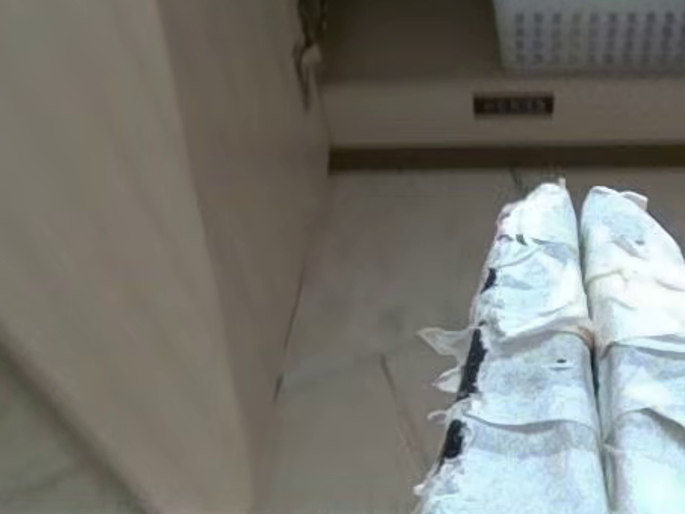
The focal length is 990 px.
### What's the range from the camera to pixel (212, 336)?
66.7 cm

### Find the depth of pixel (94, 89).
50.4 cm

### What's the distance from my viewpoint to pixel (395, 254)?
91.7 cm

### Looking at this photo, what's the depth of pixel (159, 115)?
57.5 cm

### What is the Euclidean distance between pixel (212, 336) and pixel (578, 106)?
40.6 cm

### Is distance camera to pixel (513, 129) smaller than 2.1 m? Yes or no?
yes

